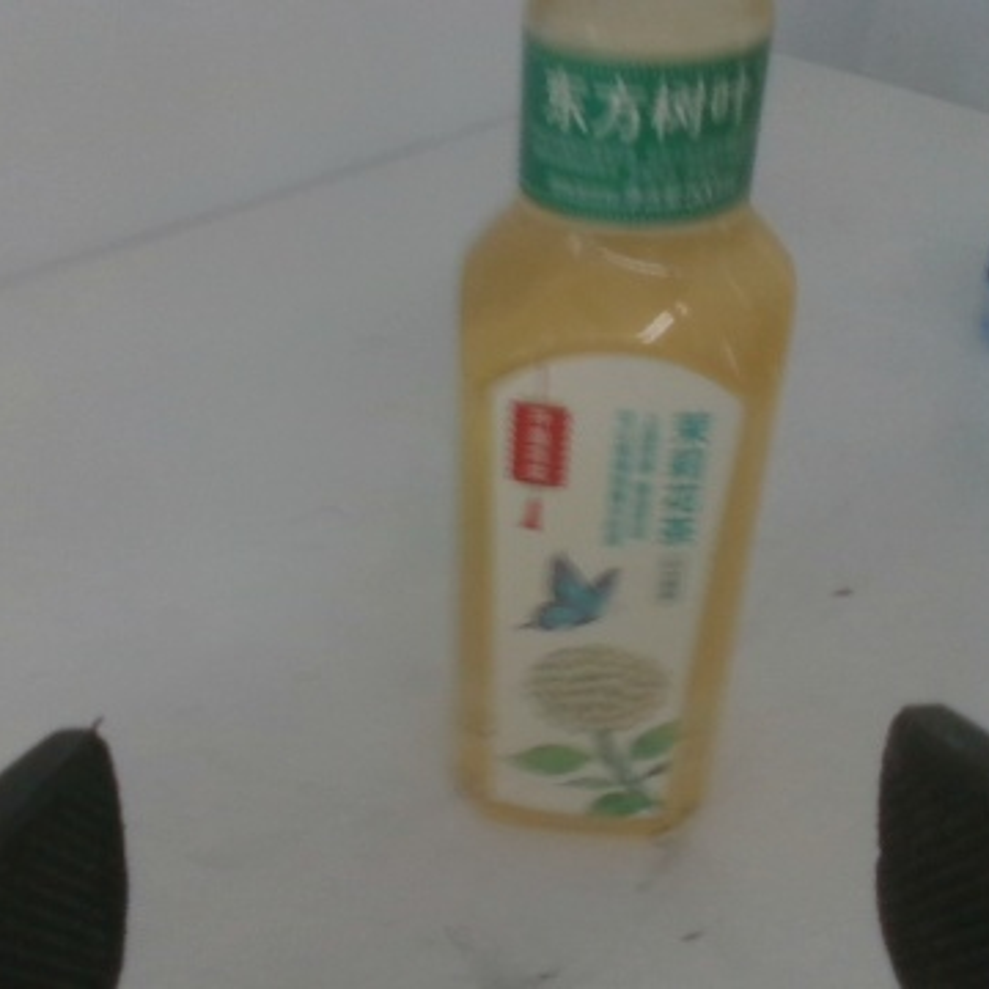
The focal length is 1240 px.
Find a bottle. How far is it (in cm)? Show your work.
Location: (627, 289)
Opposite edges: (461, 415), (769, 418)
Apparent size = √((769 − 461)² + (418 − 415)²) = 308 px
Real size ≈ 5.6 cm
Distance = focal length × real size / apparent size = 1240 × 5.6 / 308 = 22.5 cm
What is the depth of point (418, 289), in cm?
50.2
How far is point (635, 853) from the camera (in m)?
0.28
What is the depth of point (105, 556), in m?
0.37
